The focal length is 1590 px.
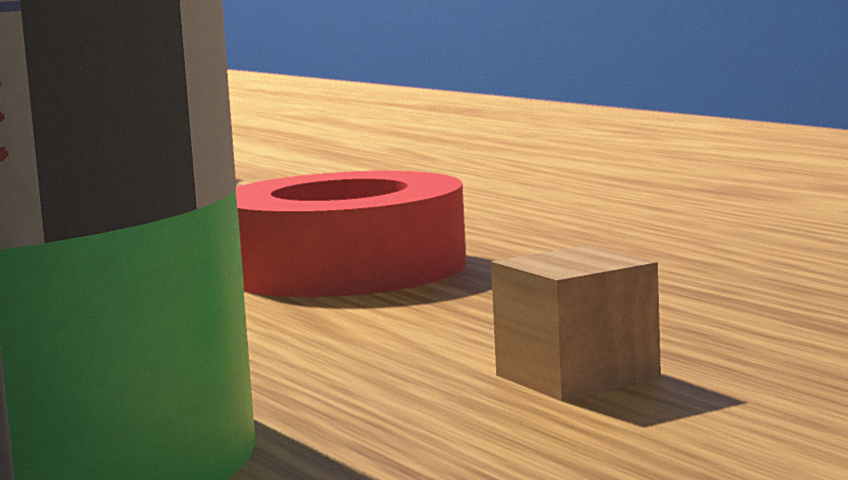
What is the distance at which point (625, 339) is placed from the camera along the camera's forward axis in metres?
0.263

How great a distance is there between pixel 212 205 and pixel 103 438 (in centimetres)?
3.7

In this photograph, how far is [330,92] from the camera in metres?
0.820

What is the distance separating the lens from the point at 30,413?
0.662ft

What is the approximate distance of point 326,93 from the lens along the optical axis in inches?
32.10

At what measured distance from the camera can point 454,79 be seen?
295.9 centimetres

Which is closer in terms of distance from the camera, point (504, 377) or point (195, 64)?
point (195, 64)

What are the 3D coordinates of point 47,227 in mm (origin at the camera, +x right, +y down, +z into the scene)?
(-47, -2, 200)

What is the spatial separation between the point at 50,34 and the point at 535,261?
10.2cm

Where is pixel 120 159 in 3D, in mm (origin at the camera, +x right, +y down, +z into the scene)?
(-39, -10, 206)

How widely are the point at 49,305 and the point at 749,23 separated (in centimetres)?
281.9

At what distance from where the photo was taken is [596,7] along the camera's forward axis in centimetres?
292.2

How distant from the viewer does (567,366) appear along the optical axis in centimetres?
25.8

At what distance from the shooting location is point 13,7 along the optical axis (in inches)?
7.62

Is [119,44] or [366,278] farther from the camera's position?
[366,278]

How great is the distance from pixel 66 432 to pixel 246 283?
0.489 ft

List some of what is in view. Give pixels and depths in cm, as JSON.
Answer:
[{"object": "block", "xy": [576, 321], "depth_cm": 25.7}]

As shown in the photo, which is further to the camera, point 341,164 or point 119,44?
point 341,164
